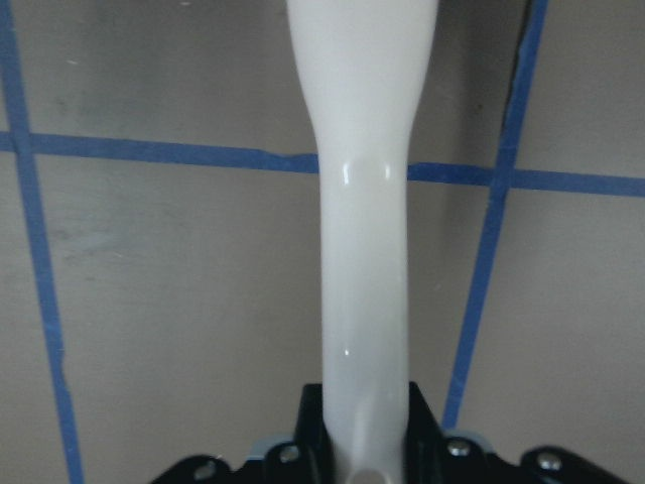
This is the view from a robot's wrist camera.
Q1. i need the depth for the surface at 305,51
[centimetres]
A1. About 12.4 centimetres from the camera.

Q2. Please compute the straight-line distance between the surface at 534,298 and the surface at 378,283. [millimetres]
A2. That's roughly 180 millimetres.

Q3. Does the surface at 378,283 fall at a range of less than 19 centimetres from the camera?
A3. yes

